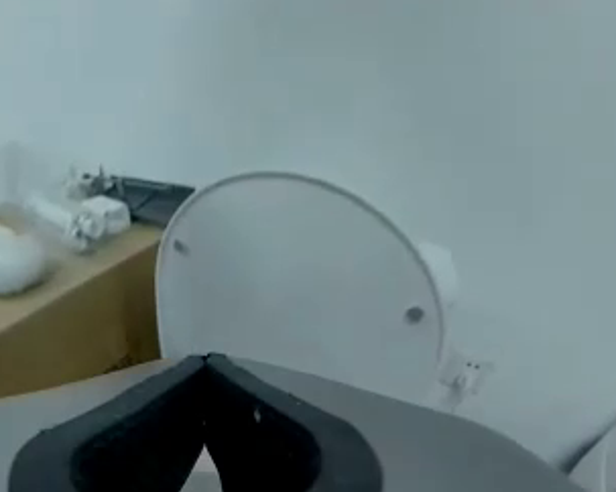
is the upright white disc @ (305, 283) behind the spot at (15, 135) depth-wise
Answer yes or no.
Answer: No.
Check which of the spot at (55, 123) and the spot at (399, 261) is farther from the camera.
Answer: The spot at (55, 123).
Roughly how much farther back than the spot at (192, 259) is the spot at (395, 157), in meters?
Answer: Around 0.097 metres.
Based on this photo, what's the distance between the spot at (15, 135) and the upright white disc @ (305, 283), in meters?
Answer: Around 1.217 metres.
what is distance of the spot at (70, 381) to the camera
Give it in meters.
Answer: Around 0.363 metres.
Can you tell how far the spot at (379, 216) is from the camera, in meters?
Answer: Around 0.285 metres.
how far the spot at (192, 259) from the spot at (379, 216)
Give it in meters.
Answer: Around 0.226 metres.
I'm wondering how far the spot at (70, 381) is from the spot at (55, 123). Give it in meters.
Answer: Around 0.758 metres.
